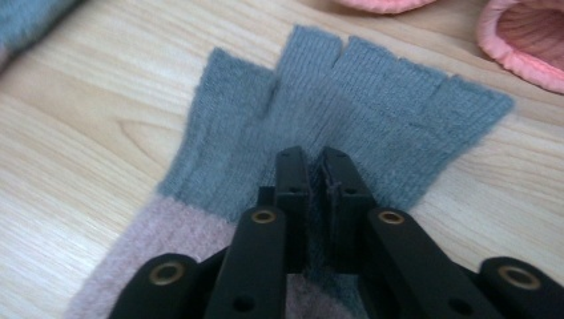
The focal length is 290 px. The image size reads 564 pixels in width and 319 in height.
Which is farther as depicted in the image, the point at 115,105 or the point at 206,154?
the point at 115,105

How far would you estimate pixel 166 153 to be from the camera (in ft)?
0.405

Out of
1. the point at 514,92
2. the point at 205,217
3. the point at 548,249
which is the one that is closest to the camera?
the point at 205,217

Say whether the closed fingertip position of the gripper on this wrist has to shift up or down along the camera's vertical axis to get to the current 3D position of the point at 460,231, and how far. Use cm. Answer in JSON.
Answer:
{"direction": "down", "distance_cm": 2.2}

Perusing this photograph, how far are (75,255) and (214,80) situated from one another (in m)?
0.086

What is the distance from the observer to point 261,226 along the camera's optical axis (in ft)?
0.206

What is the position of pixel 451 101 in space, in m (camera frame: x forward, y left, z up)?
(0.101, -0.060, 0.020)

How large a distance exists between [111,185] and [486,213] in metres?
0.154

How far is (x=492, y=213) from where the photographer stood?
0.117 m

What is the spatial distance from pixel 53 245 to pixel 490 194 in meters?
0.176

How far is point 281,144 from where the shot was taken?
0.323 feet

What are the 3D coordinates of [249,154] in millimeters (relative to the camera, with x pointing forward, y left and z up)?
(97, 11, 1)

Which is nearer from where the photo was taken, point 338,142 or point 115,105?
point 338,142

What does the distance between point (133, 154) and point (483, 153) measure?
0.151 m

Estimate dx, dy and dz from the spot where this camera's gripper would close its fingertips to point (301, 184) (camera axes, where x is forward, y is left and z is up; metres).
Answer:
(-0.037, 0.004, 0.000)

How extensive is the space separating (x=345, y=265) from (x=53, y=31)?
0.174 metres

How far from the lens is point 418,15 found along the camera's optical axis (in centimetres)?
15.0

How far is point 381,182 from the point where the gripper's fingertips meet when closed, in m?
0.030

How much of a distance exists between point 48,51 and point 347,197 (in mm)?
160

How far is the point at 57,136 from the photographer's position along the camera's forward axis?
12.5cm

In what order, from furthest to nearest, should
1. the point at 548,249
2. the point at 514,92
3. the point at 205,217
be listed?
1. the point at 514,92
2. the point at 548,249
3. the point at 205,217

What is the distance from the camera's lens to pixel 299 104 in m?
0.103

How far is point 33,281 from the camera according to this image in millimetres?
106

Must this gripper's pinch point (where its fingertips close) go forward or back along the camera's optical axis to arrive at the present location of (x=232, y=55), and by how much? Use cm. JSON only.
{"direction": "forward", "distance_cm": 2.7}

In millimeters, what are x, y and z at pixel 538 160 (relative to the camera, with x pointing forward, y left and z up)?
(124, -111, 0)

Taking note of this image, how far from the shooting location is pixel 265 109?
0.338ft
